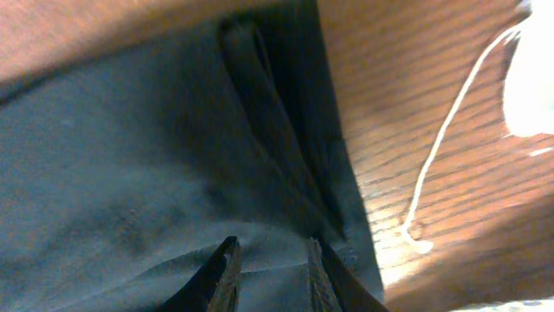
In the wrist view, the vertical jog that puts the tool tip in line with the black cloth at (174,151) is 2.8 centimetres up.
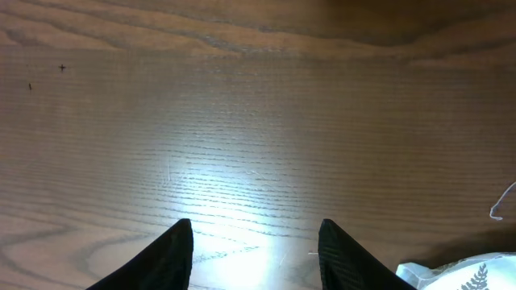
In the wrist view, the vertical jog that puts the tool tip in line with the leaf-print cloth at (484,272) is 12.6 centimetres down.
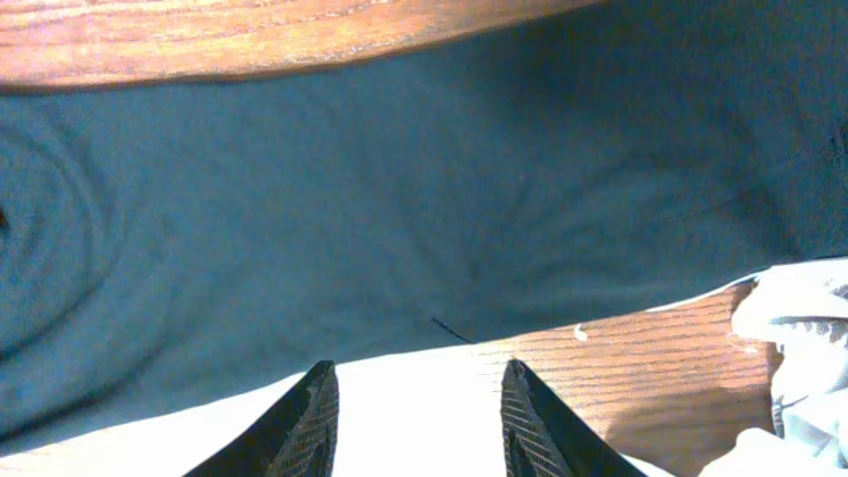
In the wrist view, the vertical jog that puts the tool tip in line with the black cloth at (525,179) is 1.1 centimetres up.
